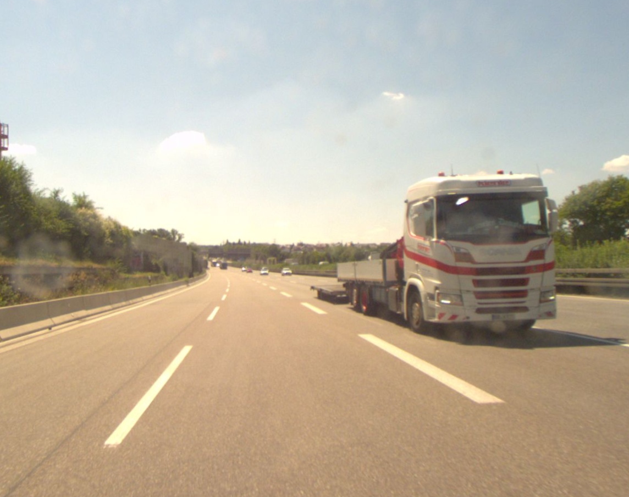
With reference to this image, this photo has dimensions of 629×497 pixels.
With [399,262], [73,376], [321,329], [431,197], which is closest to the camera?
[73,376]

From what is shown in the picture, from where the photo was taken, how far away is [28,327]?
12.8m

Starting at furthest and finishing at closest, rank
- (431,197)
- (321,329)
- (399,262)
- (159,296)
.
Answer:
(159,296) > (431,197) > (321,329) > (399,262)

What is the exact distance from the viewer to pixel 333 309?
66.6 feet

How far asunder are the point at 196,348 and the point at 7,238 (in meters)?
11.6

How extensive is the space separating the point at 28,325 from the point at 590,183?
62221 millimetres

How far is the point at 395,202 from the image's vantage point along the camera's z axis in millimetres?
13579

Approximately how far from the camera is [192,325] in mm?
15201

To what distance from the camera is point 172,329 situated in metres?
14.3

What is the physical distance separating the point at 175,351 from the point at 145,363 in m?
1.37

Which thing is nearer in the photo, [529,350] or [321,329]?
[529,350]

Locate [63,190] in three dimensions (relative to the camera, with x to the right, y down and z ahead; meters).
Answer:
(-12.95, -2.97, 23.93)

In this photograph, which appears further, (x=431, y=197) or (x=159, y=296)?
(x=159, y=296)

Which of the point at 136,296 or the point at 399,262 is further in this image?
the point at 136,296

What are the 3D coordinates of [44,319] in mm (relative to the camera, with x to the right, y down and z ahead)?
(-8313, 2135, 13992)

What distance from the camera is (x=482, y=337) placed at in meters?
12.1

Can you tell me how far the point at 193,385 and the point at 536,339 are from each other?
777cm

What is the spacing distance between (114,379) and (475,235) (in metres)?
10.1

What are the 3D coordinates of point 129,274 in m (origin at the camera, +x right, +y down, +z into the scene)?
(-13.14, 1.83, 33.20)

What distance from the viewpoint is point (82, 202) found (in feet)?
91.3

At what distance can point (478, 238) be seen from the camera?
13.3m

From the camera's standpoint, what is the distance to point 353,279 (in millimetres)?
17646

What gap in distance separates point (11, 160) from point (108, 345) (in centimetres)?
1230
